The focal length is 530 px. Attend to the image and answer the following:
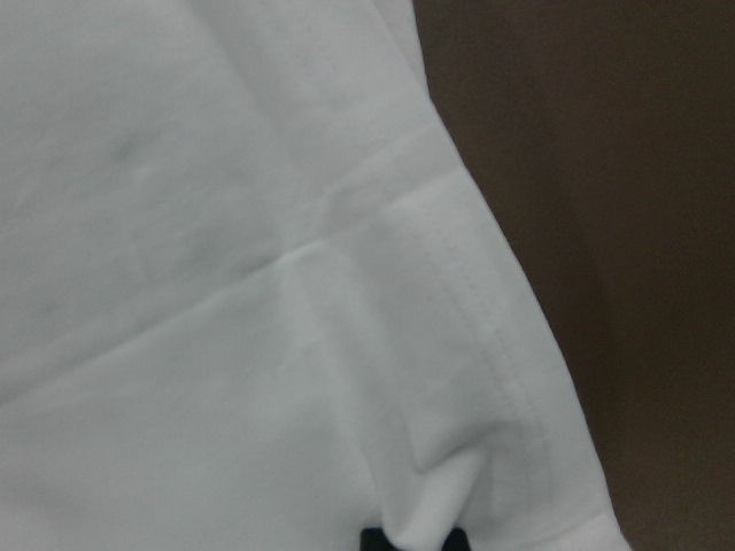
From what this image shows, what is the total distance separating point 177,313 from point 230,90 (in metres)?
0.062

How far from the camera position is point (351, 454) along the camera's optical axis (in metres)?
0.149

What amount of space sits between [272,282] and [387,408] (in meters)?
0.047

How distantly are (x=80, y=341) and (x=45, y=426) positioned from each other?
2.5cm

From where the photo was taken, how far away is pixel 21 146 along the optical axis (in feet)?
0.456

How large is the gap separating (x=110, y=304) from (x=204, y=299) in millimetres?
25

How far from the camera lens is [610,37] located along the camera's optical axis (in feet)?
0.506

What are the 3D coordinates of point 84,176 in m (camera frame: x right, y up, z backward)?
(-0.076, 0.026, -0.141)

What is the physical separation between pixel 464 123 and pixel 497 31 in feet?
0.093

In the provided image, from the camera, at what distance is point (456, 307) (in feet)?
0.476

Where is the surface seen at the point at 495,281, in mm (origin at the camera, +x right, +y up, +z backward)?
(35, -2, -148)

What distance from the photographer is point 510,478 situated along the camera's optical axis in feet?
0.482

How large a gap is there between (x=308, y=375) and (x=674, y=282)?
10.9cm

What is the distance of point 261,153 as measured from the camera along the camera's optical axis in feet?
0.469

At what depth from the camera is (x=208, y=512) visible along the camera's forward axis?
0.477 feet

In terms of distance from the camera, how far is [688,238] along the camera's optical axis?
0.154 m

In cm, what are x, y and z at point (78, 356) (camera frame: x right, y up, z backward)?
(-7.9, -2.3, -14.5)

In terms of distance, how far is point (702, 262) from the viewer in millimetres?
154
